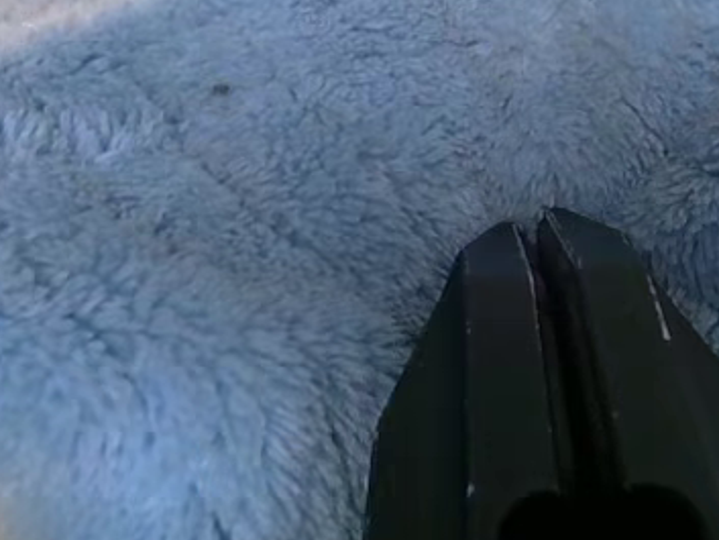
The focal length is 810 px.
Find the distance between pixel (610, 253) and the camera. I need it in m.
0.075 metres

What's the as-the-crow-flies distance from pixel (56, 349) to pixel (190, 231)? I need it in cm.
1.8 centimetres

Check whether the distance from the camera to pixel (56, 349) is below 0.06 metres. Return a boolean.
false

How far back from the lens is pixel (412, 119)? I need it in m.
0.095 metres

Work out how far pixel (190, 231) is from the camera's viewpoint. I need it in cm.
8.6 centimetres

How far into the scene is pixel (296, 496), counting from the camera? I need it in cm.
7.3 centimetres

